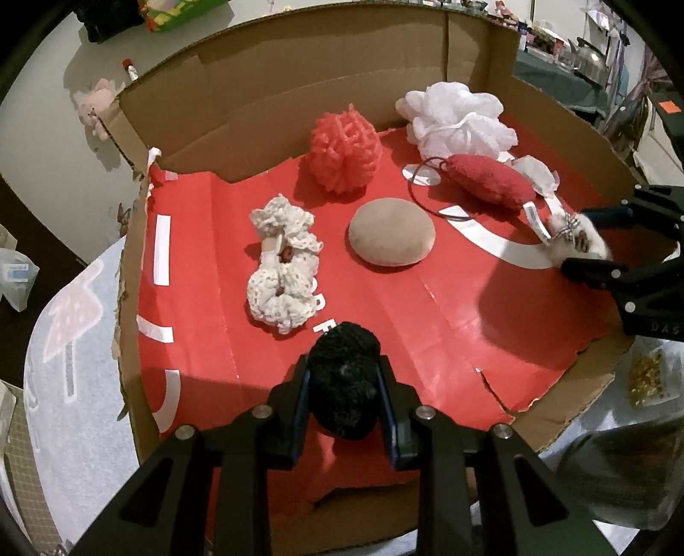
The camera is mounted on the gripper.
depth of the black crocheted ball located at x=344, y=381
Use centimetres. around 9 centimetres
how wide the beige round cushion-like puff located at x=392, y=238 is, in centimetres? around 5 centimetres
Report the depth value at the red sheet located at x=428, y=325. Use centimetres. around 14 centimetres
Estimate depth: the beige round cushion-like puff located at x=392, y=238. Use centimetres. around 15 centimetres
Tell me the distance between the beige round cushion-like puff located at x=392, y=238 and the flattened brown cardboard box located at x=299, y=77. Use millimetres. around 150 millimetres
